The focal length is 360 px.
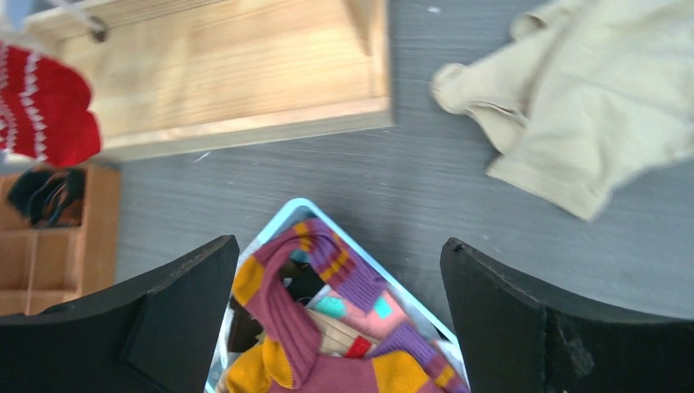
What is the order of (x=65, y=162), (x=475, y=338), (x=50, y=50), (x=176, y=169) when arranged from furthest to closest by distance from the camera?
(x=50, y=50) → (x=176, y=169) → (x=65, y=162) → (x=475, y=338)

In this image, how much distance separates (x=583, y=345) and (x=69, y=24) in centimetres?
74.9

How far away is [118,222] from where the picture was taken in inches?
20.19

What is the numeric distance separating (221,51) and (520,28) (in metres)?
0.39

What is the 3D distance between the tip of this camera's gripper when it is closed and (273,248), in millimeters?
224

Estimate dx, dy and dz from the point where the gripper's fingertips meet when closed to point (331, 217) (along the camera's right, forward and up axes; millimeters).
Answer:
(-10, 279, -2)

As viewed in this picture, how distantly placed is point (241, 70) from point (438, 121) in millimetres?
276

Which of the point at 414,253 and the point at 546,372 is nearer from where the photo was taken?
the point at 546,372

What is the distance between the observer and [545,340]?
0.241 feet

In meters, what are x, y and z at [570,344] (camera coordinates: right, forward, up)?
(0.042, 0.065, -0.027)

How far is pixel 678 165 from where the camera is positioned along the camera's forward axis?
344 millimetres

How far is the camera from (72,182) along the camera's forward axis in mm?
461

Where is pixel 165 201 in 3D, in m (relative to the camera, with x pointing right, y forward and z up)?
(-0.249, 0.496, -0.001)

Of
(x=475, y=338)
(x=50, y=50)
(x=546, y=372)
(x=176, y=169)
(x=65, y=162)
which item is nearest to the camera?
(x=546, y=372)

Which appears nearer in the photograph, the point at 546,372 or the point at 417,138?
the point at 546,372

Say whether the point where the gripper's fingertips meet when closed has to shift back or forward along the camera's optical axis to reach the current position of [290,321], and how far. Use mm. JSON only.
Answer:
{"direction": "forward", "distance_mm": 188}

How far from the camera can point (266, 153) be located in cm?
46.4

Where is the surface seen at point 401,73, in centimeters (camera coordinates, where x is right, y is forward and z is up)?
(7.2, 43.1, 15.6)

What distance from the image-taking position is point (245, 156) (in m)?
0.47

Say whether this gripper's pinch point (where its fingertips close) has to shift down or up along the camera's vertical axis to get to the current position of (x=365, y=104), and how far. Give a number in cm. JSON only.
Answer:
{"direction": "up", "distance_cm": 12.2}

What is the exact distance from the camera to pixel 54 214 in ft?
1.49

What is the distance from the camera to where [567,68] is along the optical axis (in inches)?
13.32

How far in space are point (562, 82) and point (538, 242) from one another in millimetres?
160

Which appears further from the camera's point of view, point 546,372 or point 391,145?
point 391,145

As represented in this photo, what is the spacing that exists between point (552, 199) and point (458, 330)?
297 millimetres

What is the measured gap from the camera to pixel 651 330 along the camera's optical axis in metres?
0.05

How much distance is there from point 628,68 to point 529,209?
6.11 inches
